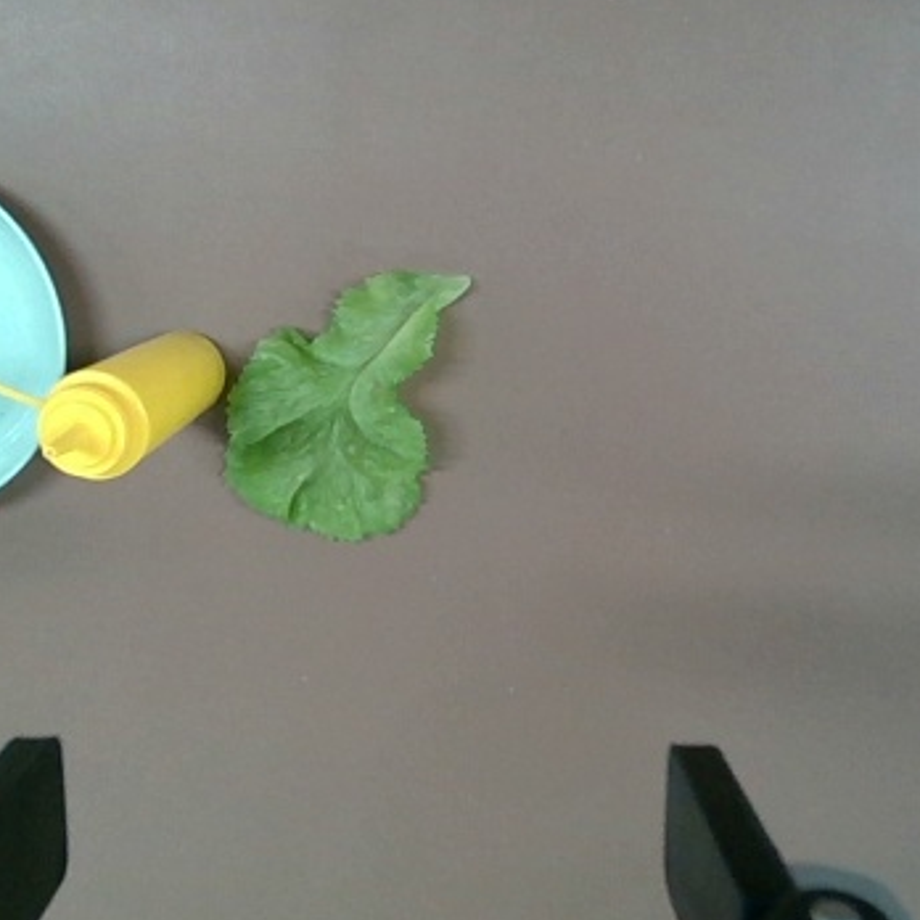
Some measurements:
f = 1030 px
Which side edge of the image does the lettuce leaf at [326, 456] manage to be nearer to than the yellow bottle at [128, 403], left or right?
right
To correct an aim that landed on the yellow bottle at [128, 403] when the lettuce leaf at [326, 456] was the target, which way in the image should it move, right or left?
right
